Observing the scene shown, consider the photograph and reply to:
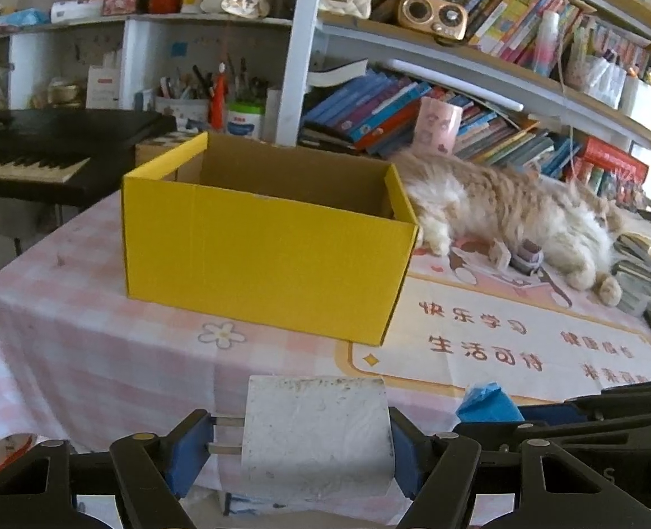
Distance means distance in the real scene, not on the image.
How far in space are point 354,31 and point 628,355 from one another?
78.2 cm

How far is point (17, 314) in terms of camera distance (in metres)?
0.31

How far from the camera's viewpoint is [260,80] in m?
0.95

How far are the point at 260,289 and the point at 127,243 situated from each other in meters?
0.12

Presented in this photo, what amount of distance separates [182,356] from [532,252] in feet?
1.69

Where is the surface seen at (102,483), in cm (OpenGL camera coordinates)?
(-5.0, -4.8, -7.5)

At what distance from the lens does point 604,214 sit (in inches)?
26.78

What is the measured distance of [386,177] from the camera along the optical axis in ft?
1.60

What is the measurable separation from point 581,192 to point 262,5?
721mm

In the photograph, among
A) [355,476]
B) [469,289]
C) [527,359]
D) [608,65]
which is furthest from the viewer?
[608,65]

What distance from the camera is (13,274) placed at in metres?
0.34

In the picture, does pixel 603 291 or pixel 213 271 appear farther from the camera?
pixel 603 291

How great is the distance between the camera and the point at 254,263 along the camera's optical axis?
32.7 cm

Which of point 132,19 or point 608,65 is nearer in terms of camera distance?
point 608,65

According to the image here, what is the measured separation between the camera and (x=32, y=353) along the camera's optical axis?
0.33m

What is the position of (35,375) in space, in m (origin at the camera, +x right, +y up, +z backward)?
(-0.301, -0.107, -0.348)

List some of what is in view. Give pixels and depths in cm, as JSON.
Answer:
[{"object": "white plug adapter", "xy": [316, 433], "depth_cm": 11.9}, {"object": "pink checked tablecloth", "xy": [84, 355], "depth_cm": 32.1}, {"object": "open yellow box", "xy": [266, 260], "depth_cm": 32.5}, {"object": "fluffy cat", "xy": [520, 209], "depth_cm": 63.6}, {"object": "black keyboard", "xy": [5, 153], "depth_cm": 64.4}]

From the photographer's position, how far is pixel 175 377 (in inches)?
12.47
